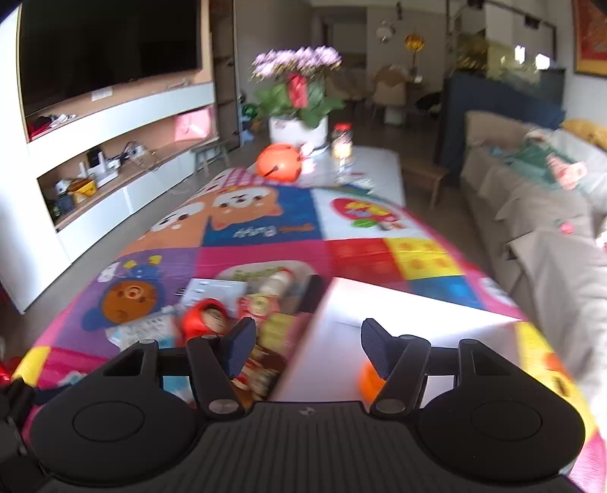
**What's the depth to the spot at pixel (224, 179)?**
25.1 inches

**What is the distance between the camera and the spot at pixel (431, 231)?**
18.9 inches

**Along the viewing direction, how far away is the spot at pixel (472, 424)?**
1.8 inches

**Looking at this photo, what's the depth of the spot at pixel (269, 351)?**
10.0 inches

**What's the camera's distance to the spot at pixel (393, 380)?**
2.6 inches

**Report the depth value at the spot at pixel (204, 360).**
3.0 inches

**I want to know how far the spot at pixel (489, 358) is from the camera.**
2.7 inches

